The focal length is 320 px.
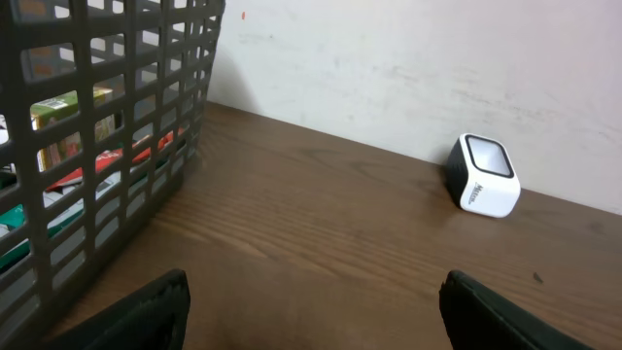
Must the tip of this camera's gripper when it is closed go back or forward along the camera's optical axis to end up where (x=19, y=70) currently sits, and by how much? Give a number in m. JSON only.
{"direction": "forward", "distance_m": 0.022}

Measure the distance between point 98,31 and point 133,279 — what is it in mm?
202

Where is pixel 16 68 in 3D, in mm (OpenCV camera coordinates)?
(-110, -40, 116)

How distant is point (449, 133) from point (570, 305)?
329 mm

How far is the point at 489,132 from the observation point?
0.59m

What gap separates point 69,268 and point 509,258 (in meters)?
0.48

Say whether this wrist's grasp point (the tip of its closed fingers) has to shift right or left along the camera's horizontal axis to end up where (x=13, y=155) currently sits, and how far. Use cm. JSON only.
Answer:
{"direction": "left", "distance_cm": 12.3}

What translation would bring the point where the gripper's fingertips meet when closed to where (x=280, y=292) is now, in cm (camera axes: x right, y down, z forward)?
(-3.0, 7.4, 19.6)

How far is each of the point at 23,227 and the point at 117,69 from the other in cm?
9.4

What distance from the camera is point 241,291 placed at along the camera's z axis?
0.926 ft

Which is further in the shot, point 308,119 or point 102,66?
point 308,119

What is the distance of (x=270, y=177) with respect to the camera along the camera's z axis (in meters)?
0.45

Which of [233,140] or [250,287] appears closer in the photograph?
[250,287]

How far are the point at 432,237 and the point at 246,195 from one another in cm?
25.0

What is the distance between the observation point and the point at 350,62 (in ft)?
1.84

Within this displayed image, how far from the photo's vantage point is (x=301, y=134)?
0.59 meters

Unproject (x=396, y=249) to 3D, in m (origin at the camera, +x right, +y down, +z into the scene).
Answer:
(0.099, 0.089, 0.381)

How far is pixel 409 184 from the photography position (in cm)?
53.0

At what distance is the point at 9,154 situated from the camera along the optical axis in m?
0.13

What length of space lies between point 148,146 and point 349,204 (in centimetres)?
26.5

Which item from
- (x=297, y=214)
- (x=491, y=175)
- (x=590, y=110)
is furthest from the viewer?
(x=590, y=110)

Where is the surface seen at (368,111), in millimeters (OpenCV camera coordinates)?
(104, -121, 596)

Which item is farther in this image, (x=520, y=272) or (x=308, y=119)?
(x=308, y=119)

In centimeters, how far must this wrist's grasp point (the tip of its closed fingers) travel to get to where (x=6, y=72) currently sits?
13.2

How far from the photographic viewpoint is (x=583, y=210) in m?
0.61

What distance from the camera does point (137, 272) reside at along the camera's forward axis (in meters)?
0.27

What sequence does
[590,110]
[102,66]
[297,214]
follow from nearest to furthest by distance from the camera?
[102,66] < [297,214] < [590,110]
